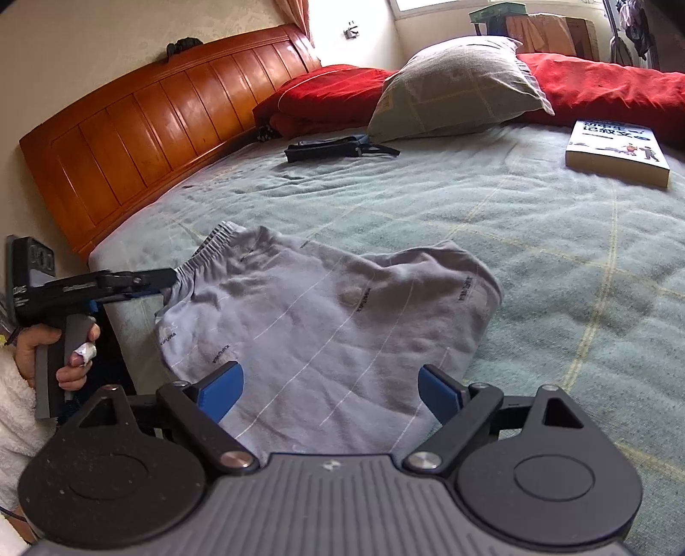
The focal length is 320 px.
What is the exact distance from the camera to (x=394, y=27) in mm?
1858

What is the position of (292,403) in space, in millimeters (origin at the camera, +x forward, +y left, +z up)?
(203, 27, -72)

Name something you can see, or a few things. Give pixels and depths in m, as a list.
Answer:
- bed (534, 240): 0.252 m

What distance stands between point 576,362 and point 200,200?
2.584 feet

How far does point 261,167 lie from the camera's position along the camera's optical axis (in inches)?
31.08

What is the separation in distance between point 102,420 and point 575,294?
28.1 cm

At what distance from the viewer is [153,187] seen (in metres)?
1.034

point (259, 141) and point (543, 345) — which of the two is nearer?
point (543, 345)

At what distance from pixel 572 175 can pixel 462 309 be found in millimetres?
332

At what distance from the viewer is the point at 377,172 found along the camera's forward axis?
0.513m

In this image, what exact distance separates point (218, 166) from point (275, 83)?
57.9 centimetres

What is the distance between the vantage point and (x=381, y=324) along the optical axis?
227 mm

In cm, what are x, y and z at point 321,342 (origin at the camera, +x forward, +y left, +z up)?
(23.1, 0.8, -3.5)

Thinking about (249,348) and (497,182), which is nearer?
(249,348)

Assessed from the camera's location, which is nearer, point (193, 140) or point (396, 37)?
point (193, 140)

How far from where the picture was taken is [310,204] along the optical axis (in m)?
0.473

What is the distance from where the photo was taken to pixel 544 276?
8.48 inches

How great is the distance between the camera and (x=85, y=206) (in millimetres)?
860
